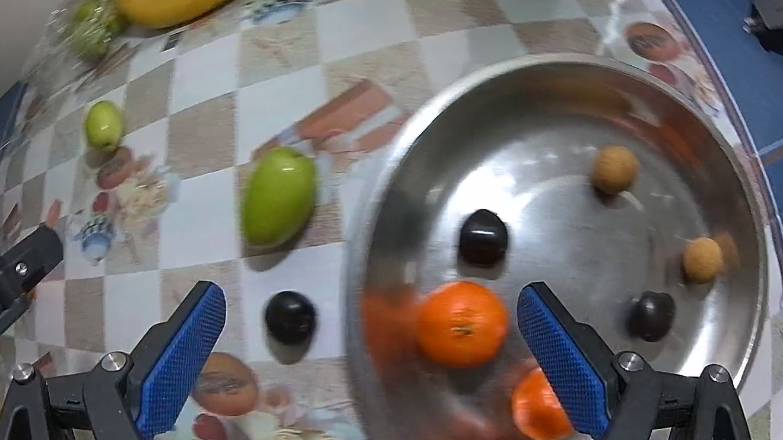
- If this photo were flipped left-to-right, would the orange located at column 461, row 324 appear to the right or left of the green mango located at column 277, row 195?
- Left
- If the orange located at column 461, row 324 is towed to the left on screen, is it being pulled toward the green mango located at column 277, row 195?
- Yes
